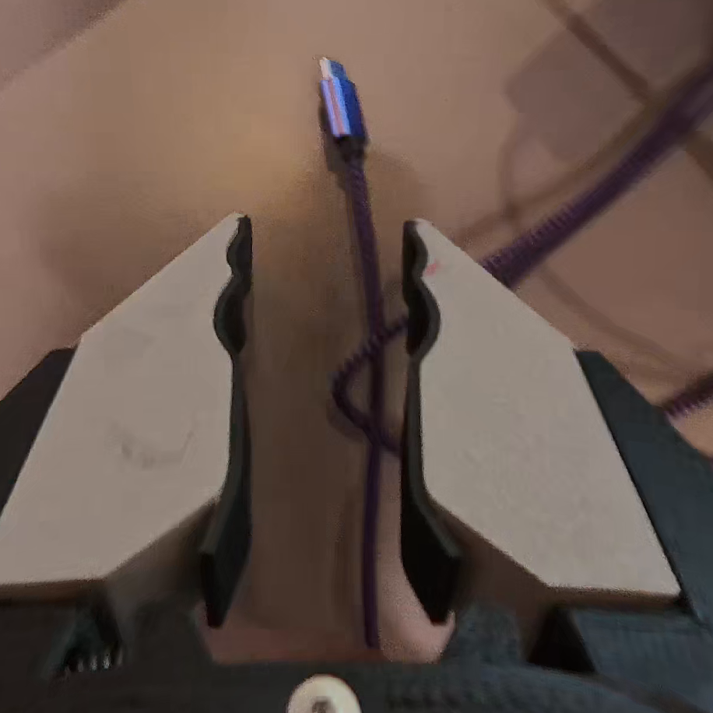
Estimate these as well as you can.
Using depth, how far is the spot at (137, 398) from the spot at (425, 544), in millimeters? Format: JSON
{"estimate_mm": 42}
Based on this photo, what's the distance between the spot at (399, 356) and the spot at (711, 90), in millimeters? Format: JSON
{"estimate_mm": 128}
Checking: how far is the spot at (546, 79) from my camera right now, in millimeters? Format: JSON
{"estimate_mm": 181}
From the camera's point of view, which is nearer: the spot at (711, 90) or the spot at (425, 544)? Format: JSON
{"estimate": "spot at (425, 544)"}
